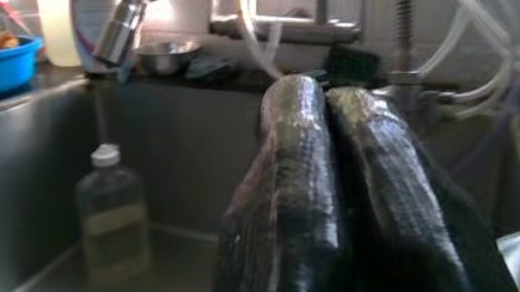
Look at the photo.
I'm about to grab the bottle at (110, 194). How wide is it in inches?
2.9 inches

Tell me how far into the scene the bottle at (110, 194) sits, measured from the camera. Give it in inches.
21.7 inches

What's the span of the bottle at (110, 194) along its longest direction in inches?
6.6 inches

